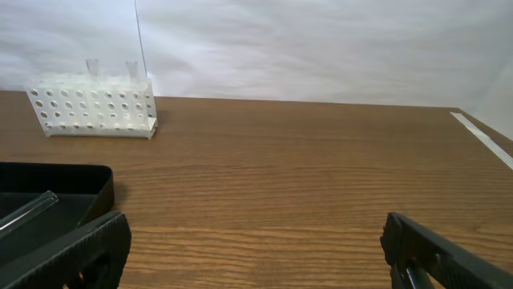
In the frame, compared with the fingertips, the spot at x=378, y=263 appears lower.
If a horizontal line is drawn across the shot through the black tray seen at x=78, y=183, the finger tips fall below it.
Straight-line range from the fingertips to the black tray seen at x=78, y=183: 0.317 metres.
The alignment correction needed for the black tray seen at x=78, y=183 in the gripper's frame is 0.225 metres left and 0.121 metres down.
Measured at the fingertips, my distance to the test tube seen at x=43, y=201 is 0.339 metres.
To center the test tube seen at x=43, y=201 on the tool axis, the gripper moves 0.261 metres left and 0.135 metres down.
